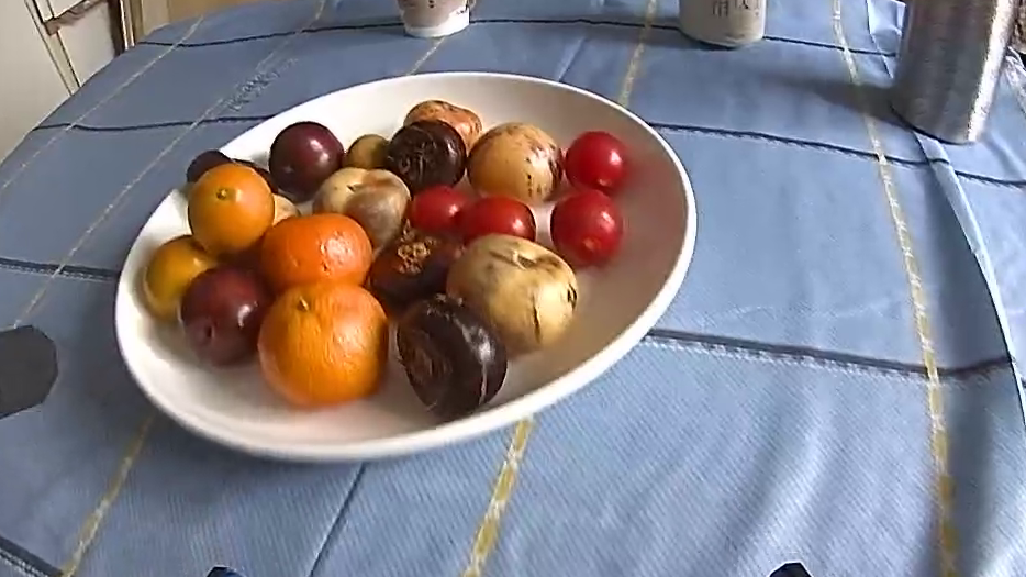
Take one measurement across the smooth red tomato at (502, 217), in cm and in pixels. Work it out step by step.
Real span ≈ 3.0 cm
Edge pixels: (459, 219), (532, 217)
Span in pixels = sqrt((532 - 459)^2 + (219 - 217)^2) = 73 px
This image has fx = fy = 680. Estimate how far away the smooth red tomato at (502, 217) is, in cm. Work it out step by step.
Distance = focal length * real span / span in pixels = 680 * 3.0 / 73 = 27.9 cm
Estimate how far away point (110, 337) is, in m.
0.30
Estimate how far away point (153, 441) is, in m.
0.26
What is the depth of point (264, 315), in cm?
25.1
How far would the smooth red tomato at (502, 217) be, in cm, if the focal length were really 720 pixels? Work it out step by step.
Distance = focal length * real span / span in pixels = 720 * 3.0 / 73 = 29.6 cm
